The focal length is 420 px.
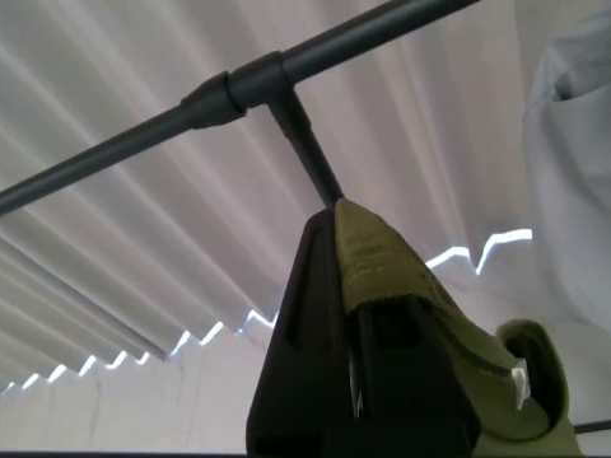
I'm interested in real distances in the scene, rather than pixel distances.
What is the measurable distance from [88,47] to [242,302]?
1.04 meters

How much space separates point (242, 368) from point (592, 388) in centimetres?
111.5

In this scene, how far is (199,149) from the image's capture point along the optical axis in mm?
1167

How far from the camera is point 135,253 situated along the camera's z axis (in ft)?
4.58

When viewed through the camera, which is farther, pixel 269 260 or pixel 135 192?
pixel 269 260

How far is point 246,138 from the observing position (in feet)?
3.70

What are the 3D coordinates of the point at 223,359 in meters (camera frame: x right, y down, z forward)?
(-0.328, 0.523, 1.646)

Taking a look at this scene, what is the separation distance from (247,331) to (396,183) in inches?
34.04

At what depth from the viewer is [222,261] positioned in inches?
57.16

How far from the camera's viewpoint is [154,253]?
1398 millimetres

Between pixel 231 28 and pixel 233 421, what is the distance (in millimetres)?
1240

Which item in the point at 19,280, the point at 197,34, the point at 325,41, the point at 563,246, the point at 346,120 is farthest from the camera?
the point at 19,280

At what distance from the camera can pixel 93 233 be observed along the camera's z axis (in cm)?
131.8

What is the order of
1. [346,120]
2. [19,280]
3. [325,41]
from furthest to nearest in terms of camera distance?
[19,280] > [346,120] > [325,41]

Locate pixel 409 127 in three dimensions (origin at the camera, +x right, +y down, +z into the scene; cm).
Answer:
(28.5, -27.8, 113.6)

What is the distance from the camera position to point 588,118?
1.458 feet

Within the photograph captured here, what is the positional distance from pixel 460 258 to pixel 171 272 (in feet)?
3.39

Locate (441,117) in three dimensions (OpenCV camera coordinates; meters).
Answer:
(0.361, -0.296, 1.101)

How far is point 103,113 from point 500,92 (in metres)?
1.03

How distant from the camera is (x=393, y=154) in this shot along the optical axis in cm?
120.3

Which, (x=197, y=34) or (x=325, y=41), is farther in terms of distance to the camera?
(x=197, y=34)

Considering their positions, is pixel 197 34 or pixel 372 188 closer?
pixel 197 34

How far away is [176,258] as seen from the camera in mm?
1445
